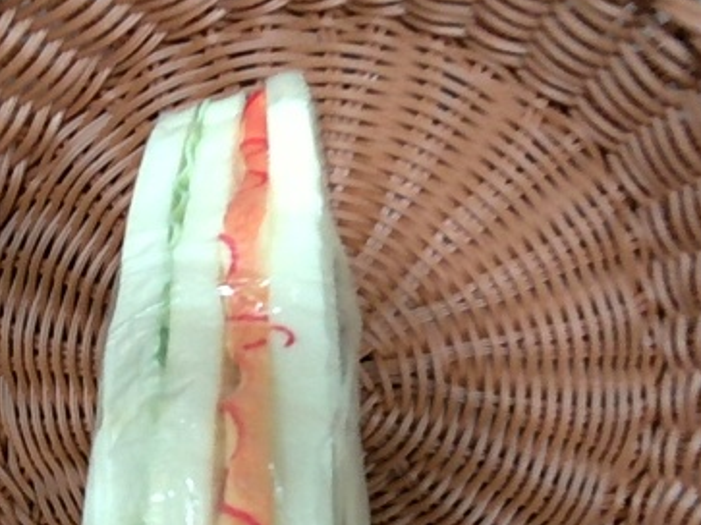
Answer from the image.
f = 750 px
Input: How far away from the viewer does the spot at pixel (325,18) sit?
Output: The camera sees the spot at pixel (325,18) at a depth of 9.0 inches.
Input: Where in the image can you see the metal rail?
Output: I don't see the metal rail anywhere in the frame.
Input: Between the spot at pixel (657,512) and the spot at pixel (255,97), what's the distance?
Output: The real-world distance between the spot at pixel (657,512) and the spot at pixel (255,97) is approximately 6.8 inches.
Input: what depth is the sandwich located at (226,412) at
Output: The distance between the camera and the sandwich located at (226,412) comes out to 5.8 inches.
